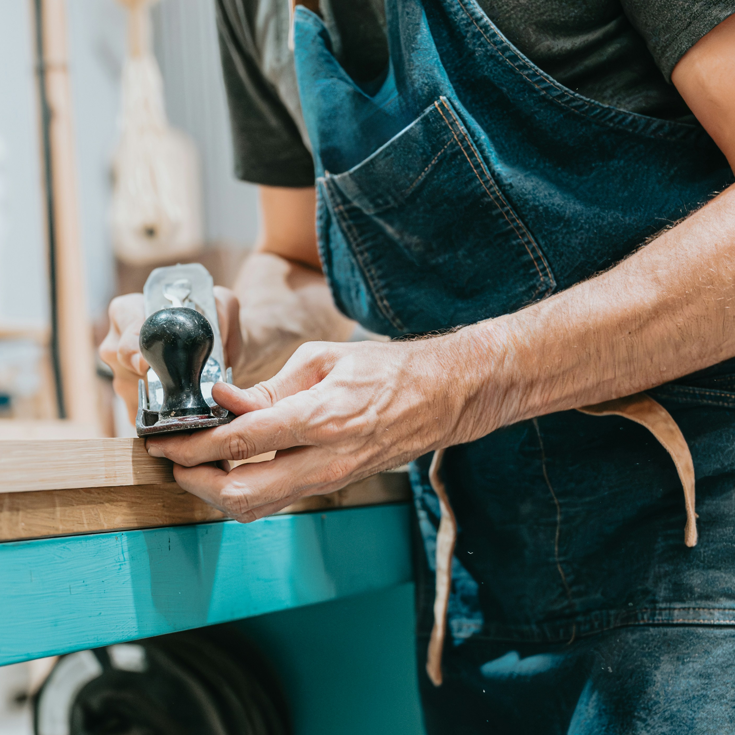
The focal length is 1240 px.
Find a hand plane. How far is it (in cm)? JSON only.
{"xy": [181, 352], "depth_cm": 84.2}
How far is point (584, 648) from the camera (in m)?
1.040
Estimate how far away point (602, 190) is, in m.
1.005
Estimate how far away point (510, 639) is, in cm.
111.5
